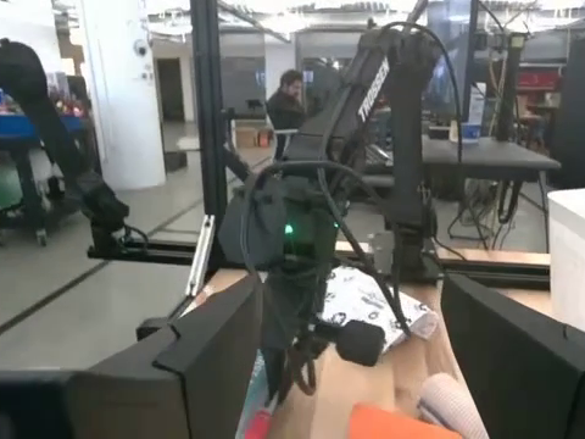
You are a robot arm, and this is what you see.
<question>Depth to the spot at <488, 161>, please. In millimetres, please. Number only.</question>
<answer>1148</answer>
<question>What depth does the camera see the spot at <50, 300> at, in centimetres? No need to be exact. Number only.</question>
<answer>231</answer>
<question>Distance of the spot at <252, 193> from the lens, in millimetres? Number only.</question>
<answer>334</answer>
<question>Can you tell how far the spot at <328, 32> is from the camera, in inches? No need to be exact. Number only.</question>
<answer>162</answer>
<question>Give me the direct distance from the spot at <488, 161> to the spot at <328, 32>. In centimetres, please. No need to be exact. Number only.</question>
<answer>348</answer>
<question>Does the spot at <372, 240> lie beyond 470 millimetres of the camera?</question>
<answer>Yes</answer>
